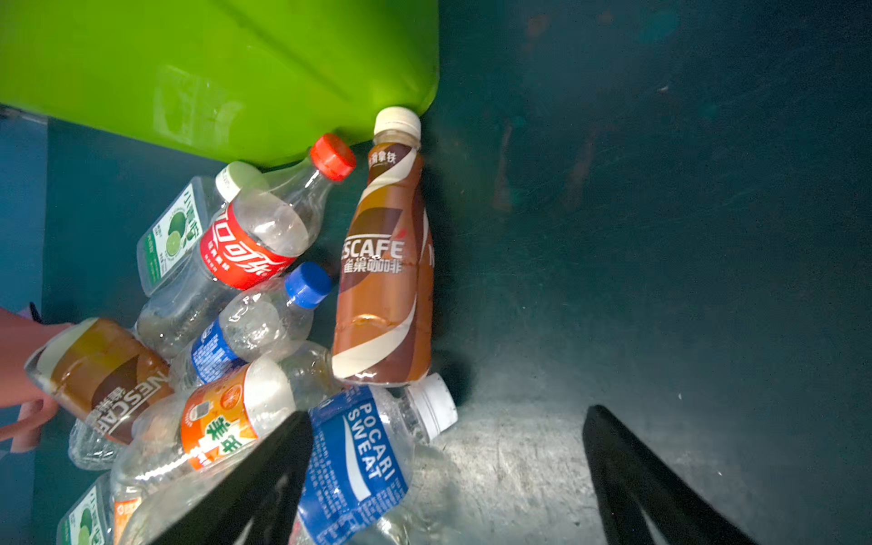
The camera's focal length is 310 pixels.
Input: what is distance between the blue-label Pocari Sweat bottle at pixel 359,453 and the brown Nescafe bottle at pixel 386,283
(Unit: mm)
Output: They're about 79 mm apart.
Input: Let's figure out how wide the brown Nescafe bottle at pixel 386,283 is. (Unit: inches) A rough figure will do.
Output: About 2 in across.
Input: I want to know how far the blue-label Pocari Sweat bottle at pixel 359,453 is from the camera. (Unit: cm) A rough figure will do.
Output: 15 cm or so.
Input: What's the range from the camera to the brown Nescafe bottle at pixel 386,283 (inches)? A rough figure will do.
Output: It's roughly 7 in from the lens.
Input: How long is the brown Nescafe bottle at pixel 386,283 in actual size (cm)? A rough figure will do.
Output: around 16 cm
